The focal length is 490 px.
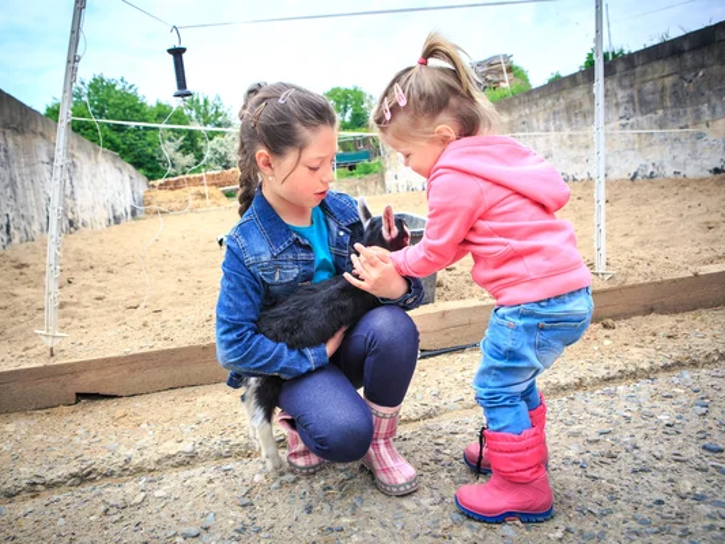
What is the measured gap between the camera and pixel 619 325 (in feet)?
8.46

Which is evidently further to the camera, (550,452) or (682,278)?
(682,278)

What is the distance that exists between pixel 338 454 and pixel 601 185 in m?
2.30

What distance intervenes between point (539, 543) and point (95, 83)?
17616mm

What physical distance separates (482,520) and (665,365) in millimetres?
1304

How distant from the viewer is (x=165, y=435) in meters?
1.91

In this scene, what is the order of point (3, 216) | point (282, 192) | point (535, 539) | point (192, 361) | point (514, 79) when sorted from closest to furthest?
point (535, 539), point (282, 192), point (192, 361), point (3, 216), point (514, 79)

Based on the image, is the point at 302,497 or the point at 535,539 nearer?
the point at 535,539

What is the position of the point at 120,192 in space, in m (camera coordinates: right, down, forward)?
(-5.69, -1.87, 11.38)

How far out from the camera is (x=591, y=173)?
25.5 feet

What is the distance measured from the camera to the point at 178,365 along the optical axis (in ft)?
7.46

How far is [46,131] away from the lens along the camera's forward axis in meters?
6.68

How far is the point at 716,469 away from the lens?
4.74 feet

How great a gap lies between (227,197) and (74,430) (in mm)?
12690

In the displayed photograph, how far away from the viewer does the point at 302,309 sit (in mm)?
1473

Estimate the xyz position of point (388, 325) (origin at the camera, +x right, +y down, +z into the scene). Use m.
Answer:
(0.08, 0.16, 1.49)

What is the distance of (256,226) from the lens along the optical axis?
4.94 feet

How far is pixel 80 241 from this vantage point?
641 cm

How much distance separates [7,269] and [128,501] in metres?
3.53

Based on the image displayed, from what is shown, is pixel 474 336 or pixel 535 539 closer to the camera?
pixel 535 539

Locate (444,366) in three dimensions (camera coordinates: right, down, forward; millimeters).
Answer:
(386, 448, 2348)

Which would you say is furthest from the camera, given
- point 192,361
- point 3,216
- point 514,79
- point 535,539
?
point 514,79

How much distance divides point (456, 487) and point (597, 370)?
100 cm
